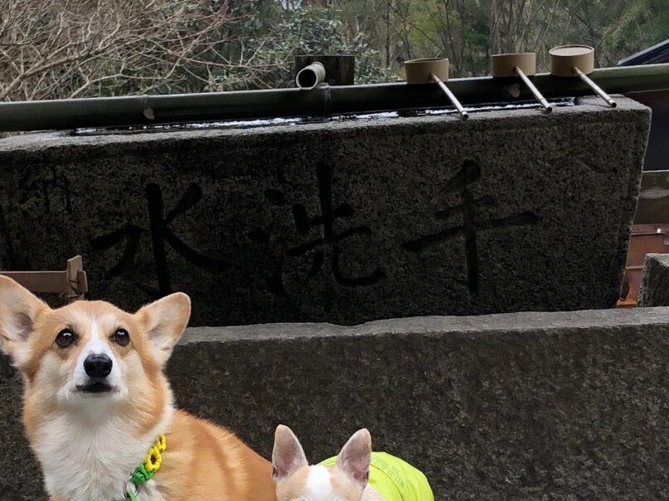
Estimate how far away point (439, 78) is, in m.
4.469
